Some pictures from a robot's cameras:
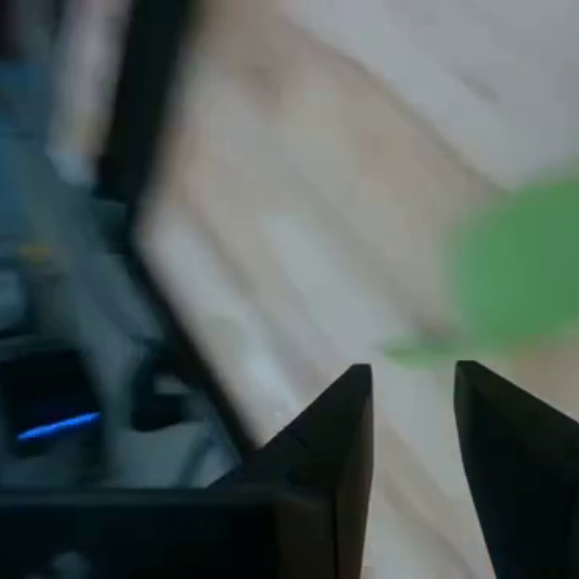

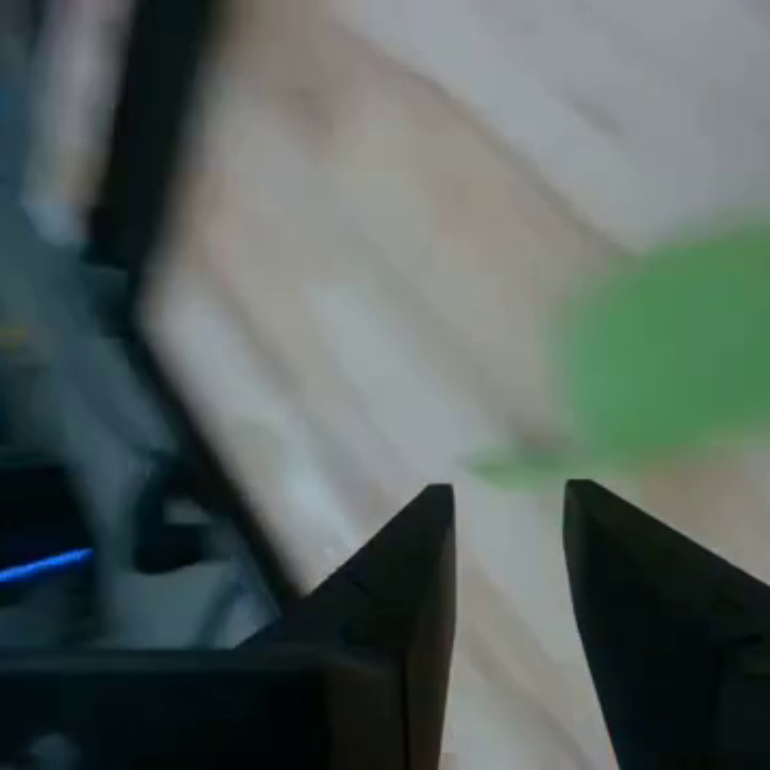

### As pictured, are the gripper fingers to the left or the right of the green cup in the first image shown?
left

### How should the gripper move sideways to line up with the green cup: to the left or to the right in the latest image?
right

